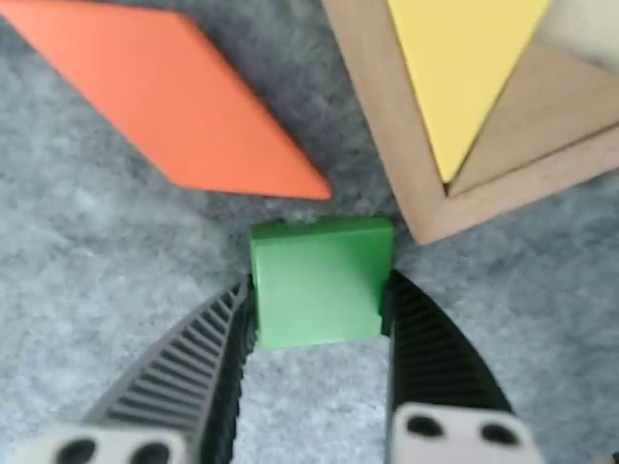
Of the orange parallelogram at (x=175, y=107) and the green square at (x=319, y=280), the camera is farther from the green square.
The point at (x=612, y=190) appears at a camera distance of 0.12 meters.
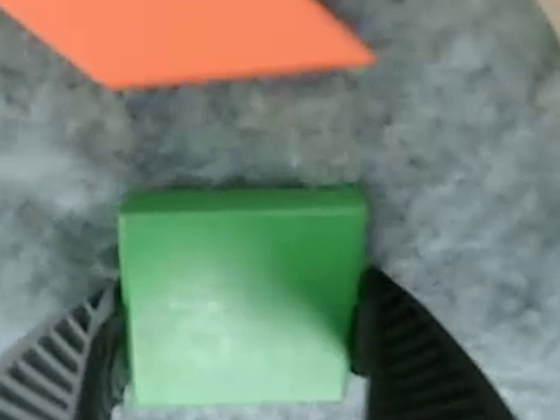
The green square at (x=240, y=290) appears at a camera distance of 0.11 meters.
